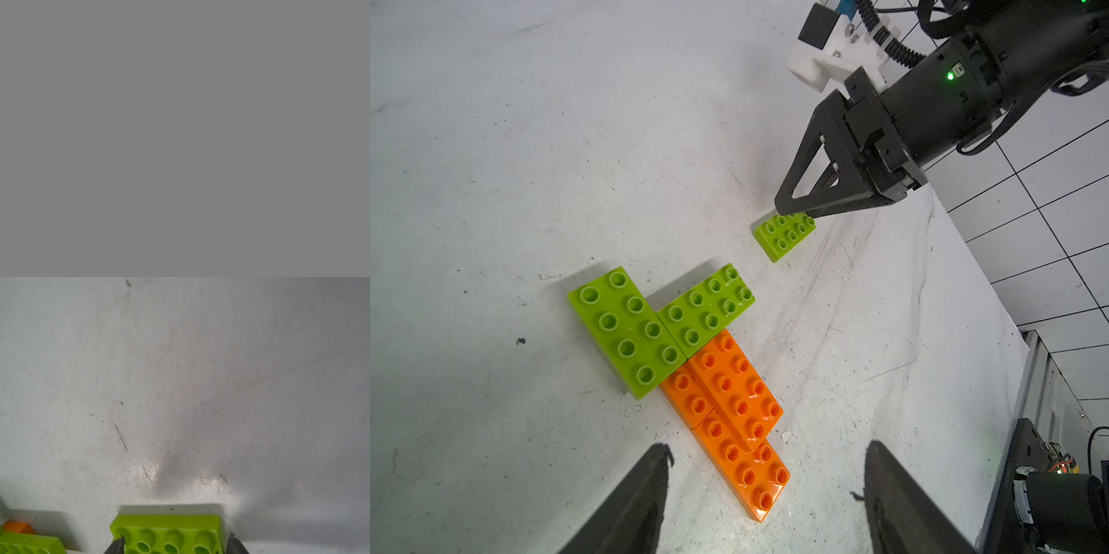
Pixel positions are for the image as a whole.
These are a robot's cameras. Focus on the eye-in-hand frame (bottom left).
Prompt: How far left or right, up or down, and forward or back must the fingertips move to reach the loose lime-green brick at (176, 524)? Answer in a sentence.
Response: Measured from the fingertips in the gripper frame, the loose lime-green brick at (176, 524) lies 0.1 cm to the left, 0.7 cm up and 0.9 cm forward.

